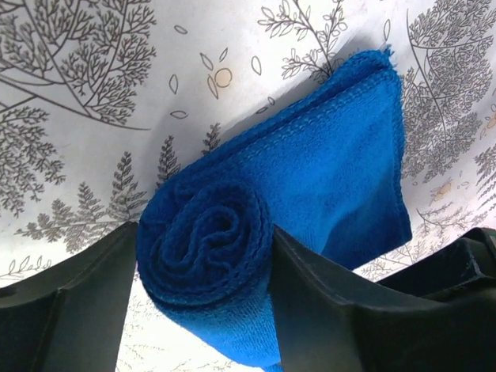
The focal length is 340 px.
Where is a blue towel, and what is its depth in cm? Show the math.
Position in the image: (303, 174)
Endpoints: (176, 322), (400, 97)
Apparent size = sqrt((400 - 176)^2 + (322 - 97)^2) = 317 px
Physical size: about 14.0 cm
Distance = focal length * physical size / apparent size = 340 * 14.0 / 317 = 15.0 cm
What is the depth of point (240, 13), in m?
0.12
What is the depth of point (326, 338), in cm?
7.2
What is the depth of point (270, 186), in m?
0.15
